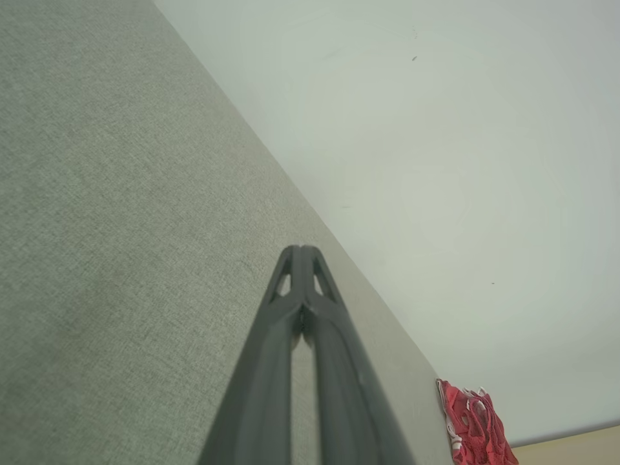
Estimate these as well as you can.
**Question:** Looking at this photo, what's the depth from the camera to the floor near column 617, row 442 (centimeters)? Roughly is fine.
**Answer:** Approximately 101 cm.

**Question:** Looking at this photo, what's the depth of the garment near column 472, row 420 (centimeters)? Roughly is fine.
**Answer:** Approximately 55 cm.

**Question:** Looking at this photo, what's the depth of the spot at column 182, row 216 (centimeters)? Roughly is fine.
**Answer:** Approximately 21 cm.

